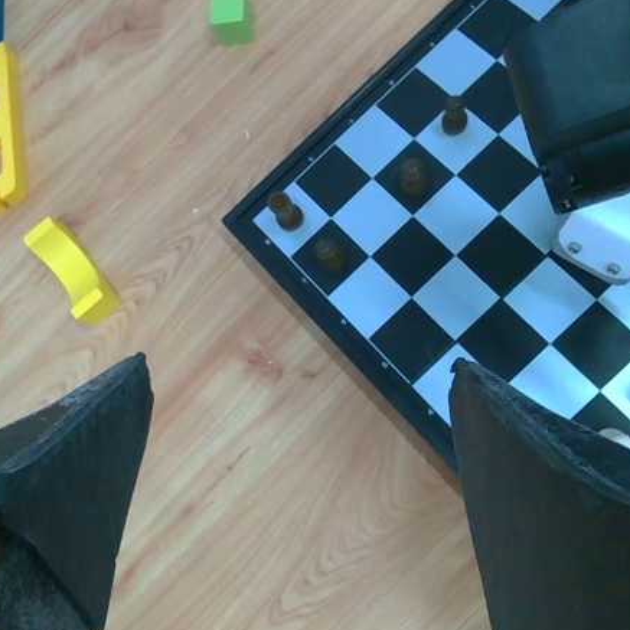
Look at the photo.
Q: Sideways move to line up with the board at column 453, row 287, please. (in centimeters)
A: right by 8.7 cm
Q: how much further does the gripper need to advance to be level with the board
(in centimeters)
A: 15.4 cm
